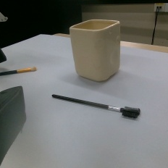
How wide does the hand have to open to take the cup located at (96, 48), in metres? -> 0.10
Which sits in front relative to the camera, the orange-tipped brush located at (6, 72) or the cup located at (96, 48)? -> cup
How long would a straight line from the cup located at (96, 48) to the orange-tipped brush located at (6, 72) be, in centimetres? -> 26
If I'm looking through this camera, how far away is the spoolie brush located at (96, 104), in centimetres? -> 27
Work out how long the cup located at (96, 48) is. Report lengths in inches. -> 5
